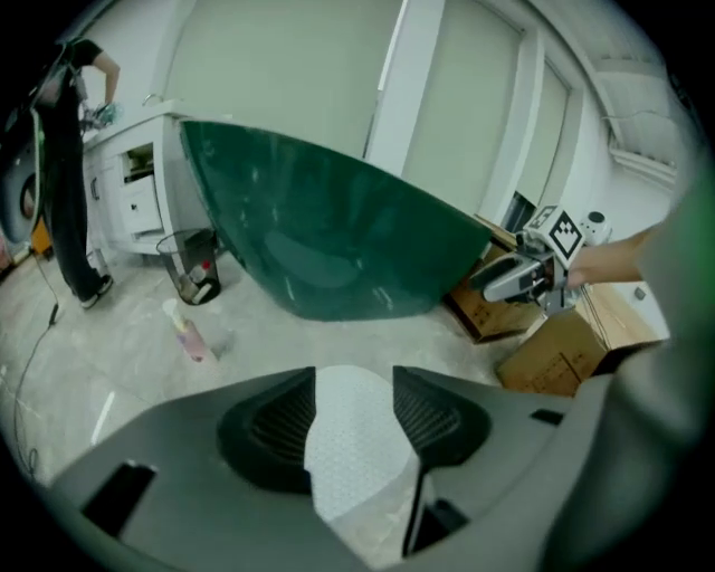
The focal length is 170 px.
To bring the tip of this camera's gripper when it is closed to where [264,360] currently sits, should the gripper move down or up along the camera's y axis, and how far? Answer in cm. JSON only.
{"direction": "down", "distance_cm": 18.9}

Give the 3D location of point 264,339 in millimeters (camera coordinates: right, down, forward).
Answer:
(-336, 190, 544)

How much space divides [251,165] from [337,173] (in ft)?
0.553

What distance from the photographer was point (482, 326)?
0.723 m

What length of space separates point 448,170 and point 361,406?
1491 millimetres

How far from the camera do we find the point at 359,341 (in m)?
0.636

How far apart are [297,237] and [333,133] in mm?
940

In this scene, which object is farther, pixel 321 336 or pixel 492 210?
pixel 492 210

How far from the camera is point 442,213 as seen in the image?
1.357ft

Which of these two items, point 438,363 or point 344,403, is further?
point 438,363

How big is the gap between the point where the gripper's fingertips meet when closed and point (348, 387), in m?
0.453

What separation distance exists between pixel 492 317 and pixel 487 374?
266 mm

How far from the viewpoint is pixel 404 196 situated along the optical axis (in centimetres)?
35.8

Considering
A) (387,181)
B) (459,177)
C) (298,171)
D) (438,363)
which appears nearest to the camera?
(298,171)

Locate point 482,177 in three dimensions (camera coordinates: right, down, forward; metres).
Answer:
(0.996, -0.879, 1.033)

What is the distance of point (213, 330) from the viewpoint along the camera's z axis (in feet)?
1.659

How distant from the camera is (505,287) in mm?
193

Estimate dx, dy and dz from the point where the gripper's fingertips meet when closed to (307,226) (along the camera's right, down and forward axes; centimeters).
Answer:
(-12.1, -18.8, 24.7)

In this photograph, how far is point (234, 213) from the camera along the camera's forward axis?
0.316 meters

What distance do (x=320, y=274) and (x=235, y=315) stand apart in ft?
1.416

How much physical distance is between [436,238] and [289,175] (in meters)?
0.417

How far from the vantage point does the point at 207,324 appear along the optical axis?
1.679 ft

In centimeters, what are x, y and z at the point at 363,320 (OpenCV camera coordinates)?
(2.4, 14.8, 72.1)

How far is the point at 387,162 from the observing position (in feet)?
2.787

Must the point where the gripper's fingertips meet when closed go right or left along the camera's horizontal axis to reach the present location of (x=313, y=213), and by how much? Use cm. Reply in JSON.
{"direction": "left", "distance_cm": 10.4}

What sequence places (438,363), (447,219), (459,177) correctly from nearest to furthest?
1. (447,219)
2. (438,363)
3. (459,177)

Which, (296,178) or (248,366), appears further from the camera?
(248,366)
